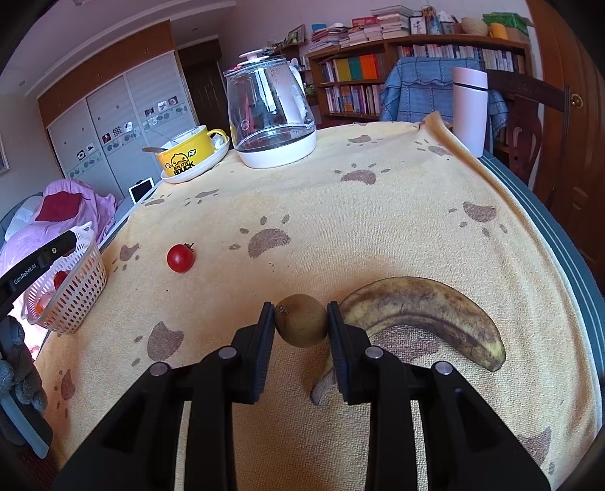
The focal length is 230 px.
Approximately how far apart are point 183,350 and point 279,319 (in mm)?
104

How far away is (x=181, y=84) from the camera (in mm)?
2450

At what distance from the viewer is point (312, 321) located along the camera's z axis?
10.8 cm

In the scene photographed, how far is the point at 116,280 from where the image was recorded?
242 mm

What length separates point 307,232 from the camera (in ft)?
0.752

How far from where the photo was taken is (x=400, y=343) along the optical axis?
0.130 metres

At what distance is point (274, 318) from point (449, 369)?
0.278 feet

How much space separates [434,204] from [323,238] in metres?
0.129

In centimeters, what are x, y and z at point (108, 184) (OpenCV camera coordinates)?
(-294.4, -99.3, 255.6)

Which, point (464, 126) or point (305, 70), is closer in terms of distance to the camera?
point (464, 126)

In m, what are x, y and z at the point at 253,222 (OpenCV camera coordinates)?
(-0.053, -0.030, 0.260)

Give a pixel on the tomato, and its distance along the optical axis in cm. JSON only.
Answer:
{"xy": [180, 257], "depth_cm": 21.2}

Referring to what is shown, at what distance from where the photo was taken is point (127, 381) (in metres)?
0.135

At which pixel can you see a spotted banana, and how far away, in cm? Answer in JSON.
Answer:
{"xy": [427, 314], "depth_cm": 11.9}

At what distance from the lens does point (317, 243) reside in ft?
0.703

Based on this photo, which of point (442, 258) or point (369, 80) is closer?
point (442, 258)

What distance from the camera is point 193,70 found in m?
3.553

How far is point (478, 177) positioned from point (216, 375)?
358mm

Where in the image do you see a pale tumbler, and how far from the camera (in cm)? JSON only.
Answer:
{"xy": [468, 109], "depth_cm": 25.3}
